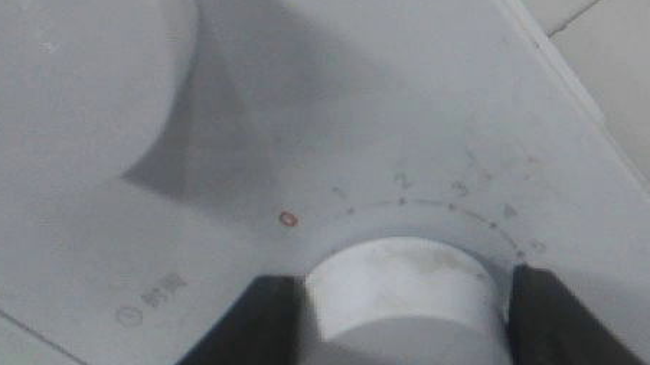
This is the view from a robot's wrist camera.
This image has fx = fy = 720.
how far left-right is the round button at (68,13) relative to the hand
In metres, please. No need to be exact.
Left: 0.04 meters.
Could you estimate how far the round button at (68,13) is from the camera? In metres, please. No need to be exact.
0.08 meters.
